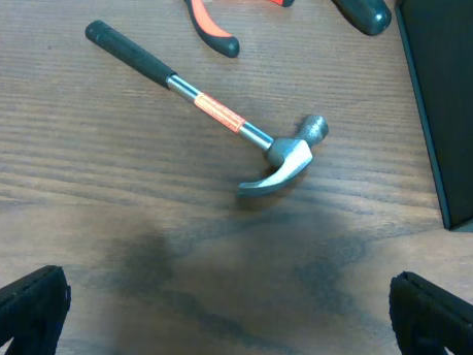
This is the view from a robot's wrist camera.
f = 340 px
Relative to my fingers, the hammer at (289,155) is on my right.
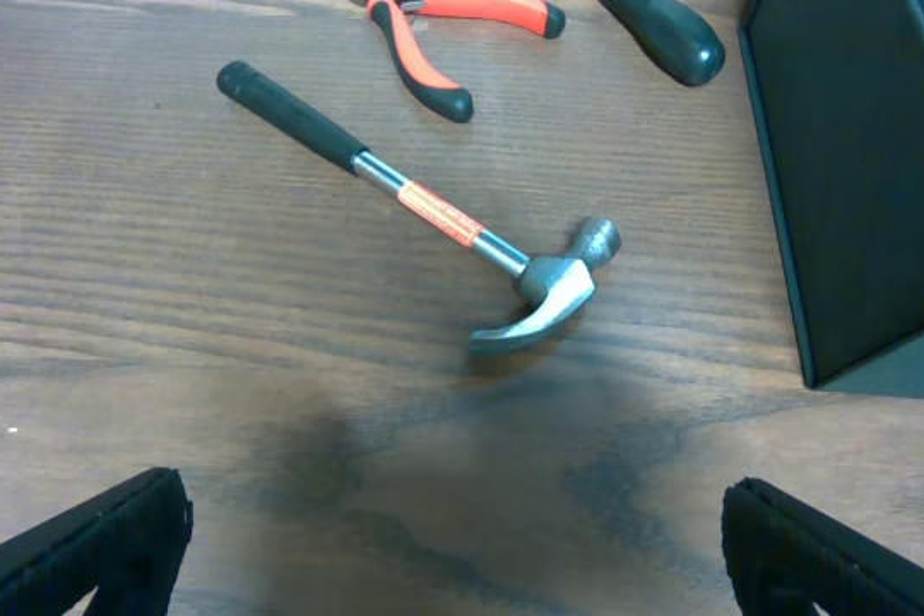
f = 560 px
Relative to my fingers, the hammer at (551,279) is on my right.
